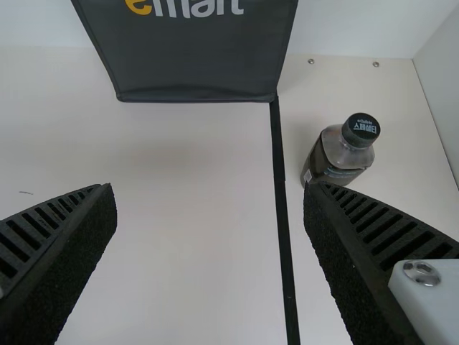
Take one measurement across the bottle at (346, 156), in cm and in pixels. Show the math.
Real size ≈ 7.3 cm
Opposite edges: (316, 141), (368, 167)
Size in pixels = sqrt((368 - 316)^2 + (167 - 141)^2) = 58 px
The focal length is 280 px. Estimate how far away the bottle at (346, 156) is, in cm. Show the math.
Depth = focal length * real size / size in pixels = 280 * 7.3 / 58 = 35.2 cm
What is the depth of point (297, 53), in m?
0.598
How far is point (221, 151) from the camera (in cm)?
49.1
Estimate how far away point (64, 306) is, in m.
0.078
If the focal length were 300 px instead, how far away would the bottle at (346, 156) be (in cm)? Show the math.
Depth = focal length * real size / size in pixels = 300 * 7.3 / 58 = 37.8 cm
